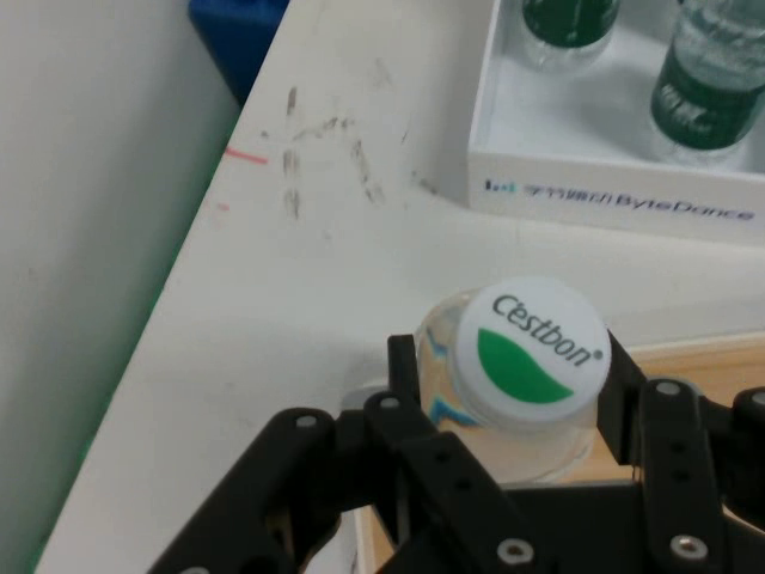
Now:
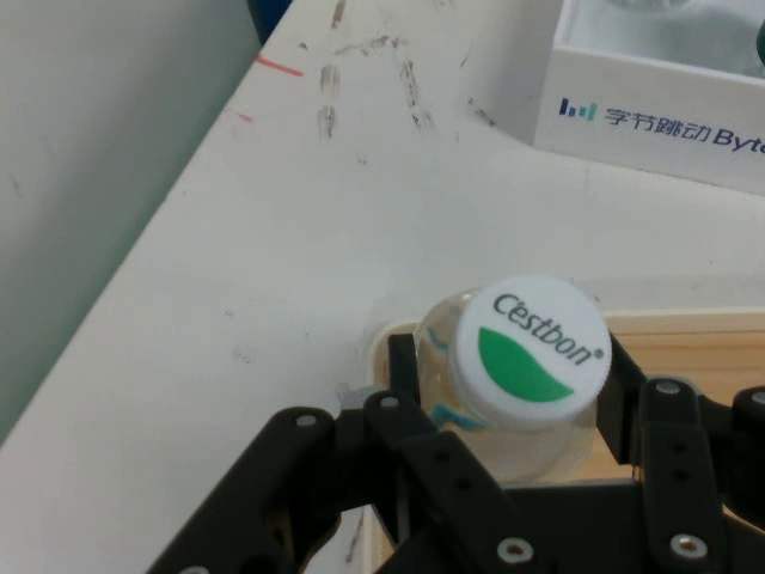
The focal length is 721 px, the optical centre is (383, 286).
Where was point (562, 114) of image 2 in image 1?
[488, 189]
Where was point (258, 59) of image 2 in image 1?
[227, 151]
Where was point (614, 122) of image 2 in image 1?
[532, 193]
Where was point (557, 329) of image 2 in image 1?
moved
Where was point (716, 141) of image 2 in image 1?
[618, 203]
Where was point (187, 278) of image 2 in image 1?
[190, 358]
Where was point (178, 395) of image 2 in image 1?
[196, 461]
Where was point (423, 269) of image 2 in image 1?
[387, 330]
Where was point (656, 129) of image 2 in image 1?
[567, 197]
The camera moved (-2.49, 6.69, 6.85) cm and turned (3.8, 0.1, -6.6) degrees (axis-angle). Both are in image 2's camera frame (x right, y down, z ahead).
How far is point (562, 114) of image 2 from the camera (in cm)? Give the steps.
Same point in image 1: (488, 189)
Lens distortion: small
Corrected for the turn = (488, 189) rotated by (-3.8, -0.1, 6.6) degrees = (494, 250)
Shift in y = 250 - 114 = 136 px
Pixels from centre = 250 - 286 = -36 px
Depth = (focal length * move down - pixels from centre * move ahead) / shift = (721 * 6.69 - (-36) * 6.85) / 136 = (4823.49 - (-246.6)) / 136 = 5070.09 / 136 = 37.3 cm
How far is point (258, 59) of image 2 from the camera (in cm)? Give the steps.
Same point in image 1: (227, 151)
Lens distortion: small
Corrected for the turn = (227, 151) rotated by (-3.8, -0.1, 6.6) degrees = (241, 183)
Shift in y = 183 - 59 = 124 px
Pixels from centre = 183 - 286 = -103 px
Depth = (focal length * move down - pixels from centre * move ahead) / shift = (721 * 6.69 - (-103) * 6.85) / 124 = (4823.49 - (-705.55)) / 124 = 5529.04 / 124 = 44.6 cm
